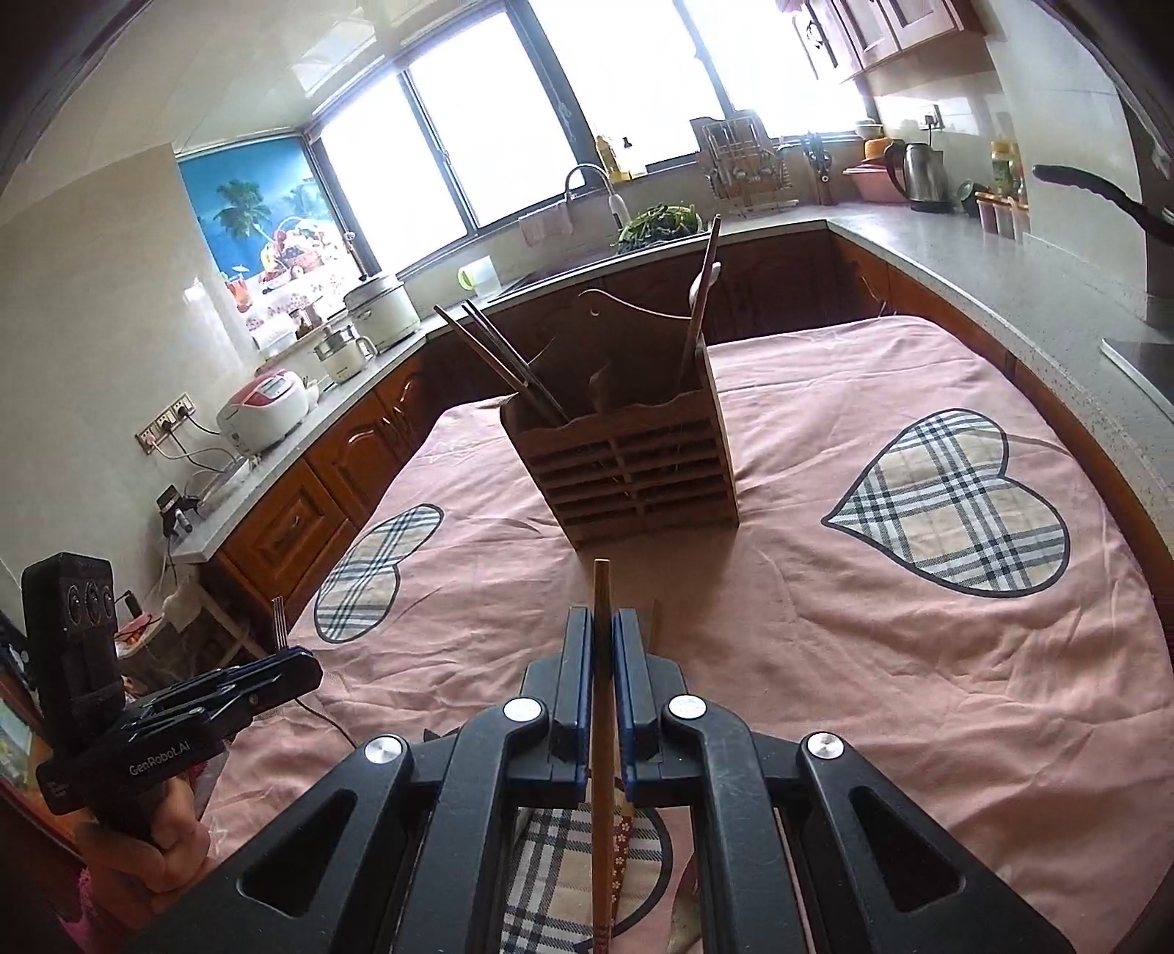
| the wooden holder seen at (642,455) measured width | 14.7cm. |
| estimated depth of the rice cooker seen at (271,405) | 106.8cm. |
